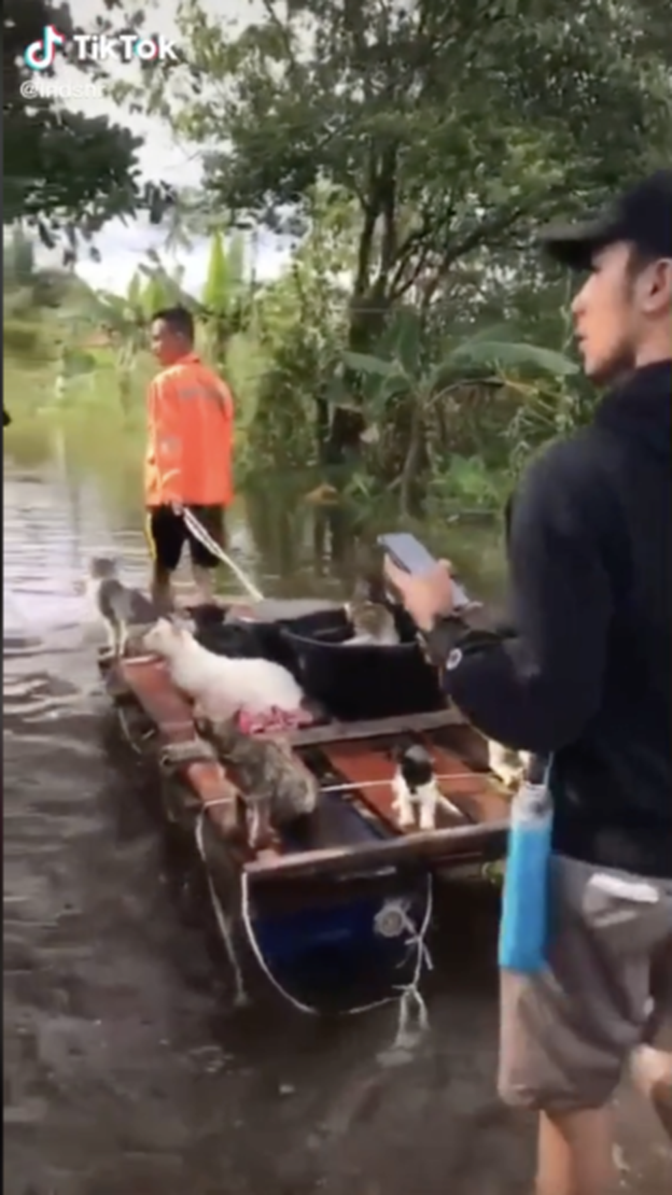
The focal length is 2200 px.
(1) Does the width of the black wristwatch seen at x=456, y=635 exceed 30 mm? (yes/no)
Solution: Yes
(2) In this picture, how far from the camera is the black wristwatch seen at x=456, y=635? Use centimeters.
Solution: 247.2 cm from the camera.
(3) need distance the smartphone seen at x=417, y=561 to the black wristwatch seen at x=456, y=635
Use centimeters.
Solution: About 11.4 cm.
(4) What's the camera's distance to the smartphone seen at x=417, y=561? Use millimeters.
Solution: I'd estimate 2536 mm.
